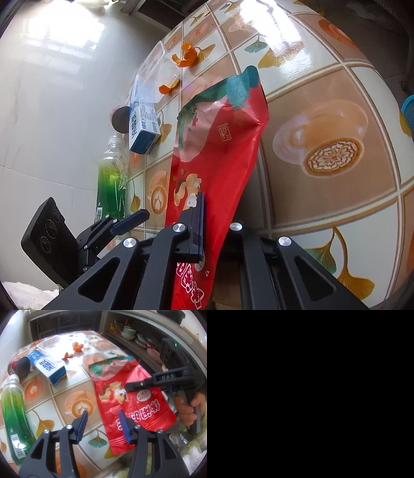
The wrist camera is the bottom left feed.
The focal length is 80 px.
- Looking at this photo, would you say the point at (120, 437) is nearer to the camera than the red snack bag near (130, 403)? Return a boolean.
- True
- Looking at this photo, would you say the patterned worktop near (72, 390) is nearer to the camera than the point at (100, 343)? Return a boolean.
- True
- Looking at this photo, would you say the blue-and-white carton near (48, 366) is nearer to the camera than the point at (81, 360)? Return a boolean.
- True
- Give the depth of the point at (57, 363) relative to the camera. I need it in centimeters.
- 15.4 cm
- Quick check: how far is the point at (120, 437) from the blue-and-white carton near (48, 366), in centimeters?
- 21.2 cm
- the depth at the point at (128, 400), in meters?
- 0.158 m
